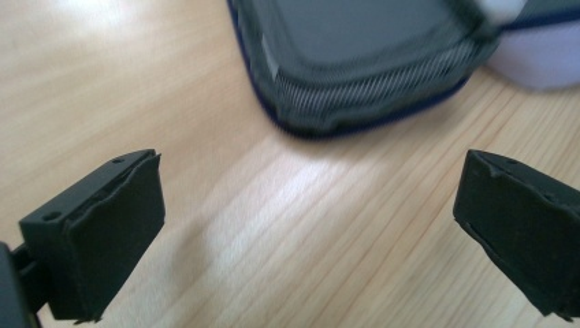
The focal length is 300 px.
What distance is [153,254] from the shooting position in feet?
0.360

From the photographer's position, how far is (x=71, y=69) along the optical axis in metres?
0.149

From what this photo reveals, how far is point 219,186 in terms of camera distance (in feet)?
0.405

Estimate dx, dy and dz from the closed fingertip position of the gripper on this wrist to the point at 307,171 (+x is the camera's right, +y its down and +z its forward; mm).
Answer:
(3, 8, 21)

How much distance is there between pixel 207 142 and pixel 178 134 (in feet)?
0.046

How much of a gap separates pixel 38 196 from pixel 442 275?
0.527ft

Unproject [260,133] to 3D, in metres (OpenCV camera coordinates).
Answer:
(-0.014, -0.014, 0.136)

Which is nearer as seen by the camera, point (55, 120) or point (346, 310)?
point (346, 310)

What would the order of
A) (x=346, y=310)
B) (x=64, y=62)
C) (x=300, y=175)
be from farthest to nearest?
1. (x=64, y=62)
2. (x=300, y=175)
3. (x=346, y=310)

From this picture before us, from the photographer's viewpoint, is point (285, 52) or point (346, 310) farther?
point (285, 52)

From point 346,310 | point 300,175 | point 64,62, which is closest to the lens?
point 346,310

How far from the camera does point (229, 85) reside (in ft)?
0.487

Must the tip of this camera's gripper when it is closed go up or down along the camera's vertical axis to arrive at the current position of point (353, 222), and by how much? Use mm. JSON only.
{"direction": "down", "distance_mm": 28}

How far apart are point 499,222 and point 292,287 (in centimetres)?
6.8

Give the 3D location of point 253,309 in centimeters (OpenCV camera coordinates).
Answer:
(-1.3, 5.1, 10.3)

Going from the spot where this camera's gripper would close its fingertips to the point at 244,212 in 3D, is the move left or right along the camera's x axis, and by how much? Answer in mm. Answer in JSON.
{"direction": "left", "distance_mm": 23}

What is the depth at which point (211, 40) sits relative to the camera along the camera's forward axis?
0.163 meters

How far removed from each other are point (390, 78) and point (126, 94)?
123 millimetres

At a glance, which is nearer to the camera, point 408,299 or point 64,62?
point 408,299

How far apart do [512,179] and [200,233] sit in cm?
10.1

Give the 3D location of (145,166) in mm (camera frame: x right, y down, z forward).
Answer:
(-39, 0, 80)

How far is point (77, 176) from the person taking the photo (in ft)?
0.402

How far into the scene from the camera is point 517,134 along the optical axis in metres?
0.141

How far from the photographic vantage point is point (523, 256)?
69mm

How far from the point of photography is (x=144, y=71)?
150 mm

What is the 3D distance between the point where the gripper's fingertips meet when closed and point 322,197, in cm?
2.5
